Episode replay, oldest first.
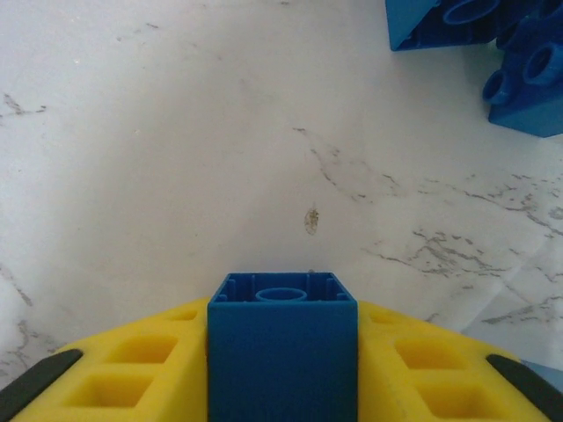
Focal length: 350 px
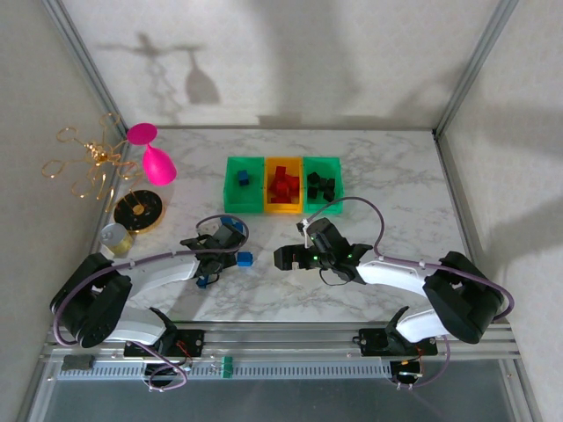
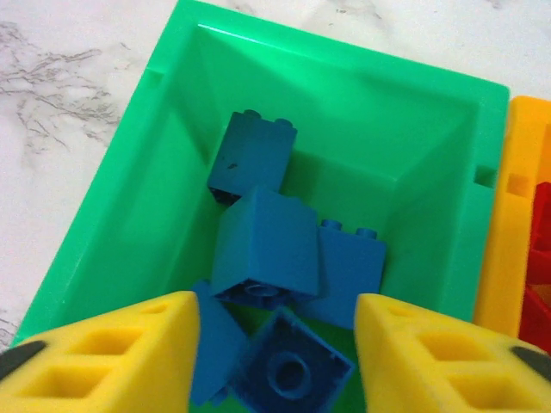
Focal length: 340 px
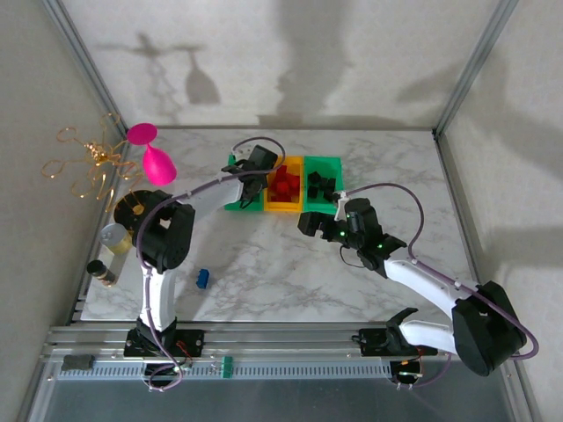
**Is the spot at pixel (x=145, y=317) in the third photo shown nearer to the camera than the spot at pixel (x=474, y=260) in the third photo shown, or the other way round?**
spot at pixel (x=145, y=317) in the third photo shown

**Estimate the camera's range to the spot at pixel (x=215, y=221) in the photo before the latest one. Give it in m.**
0.177

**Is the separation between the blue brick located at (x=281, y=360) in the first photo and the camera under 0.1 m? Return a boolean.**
True

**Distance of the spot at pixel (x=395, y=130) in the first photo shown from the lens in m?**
0.105

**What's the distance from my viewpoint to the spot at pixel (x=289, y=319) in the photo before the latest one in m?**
0.116

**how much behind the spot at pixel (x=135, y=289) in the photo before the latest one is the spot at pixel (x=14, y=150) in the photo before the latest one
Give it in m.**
0.052

